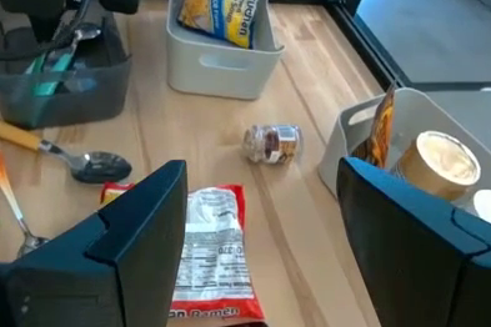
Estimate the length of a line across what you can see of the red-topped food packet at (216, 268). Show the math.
True size ≈ 10.7 cm
Edges: (216, 315), (218, 186)
Apparent size = √((218 − 216)² + (315 − 186)²) = 129 px
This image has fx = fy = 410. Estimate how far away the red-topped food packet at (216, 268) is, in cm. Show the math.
Depth = focal length × true size / apparent size = 410 × 10.7 / 129 = 34.0 cm
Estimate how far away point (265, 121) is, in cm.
49.3
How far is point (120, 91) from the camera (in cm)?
42.4
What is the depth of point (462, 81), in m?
2.232
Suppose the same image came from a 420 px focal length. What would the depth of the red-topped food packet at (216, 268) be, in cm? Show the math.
Depth = focal length × true size / apparent size = 420 × 10.7 / 129 = 34.8 cm
